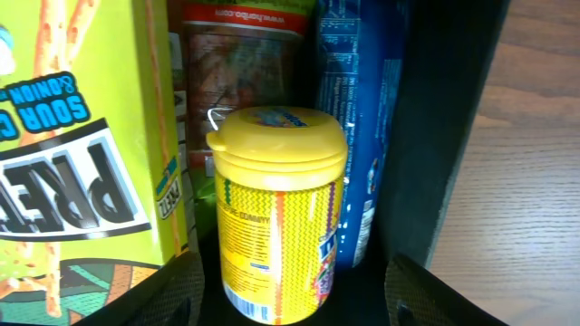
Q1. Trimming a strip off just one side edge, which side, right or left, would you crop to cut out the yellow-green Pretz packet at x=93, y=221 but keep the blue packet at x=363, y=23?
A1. left

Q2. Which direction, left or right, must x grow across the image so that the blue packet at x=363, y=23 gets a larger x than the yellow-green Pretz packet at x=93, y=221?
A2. right

